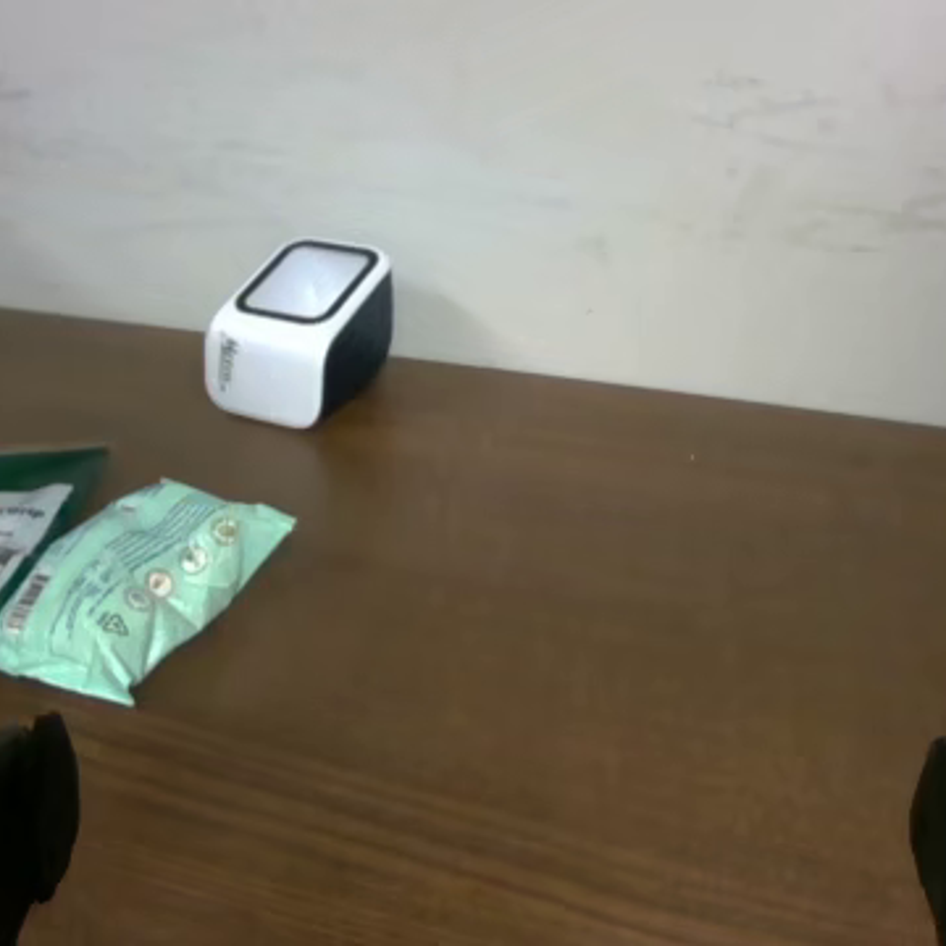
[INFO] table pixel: x=744, y=605
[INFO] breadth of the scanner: 11.8 cm.
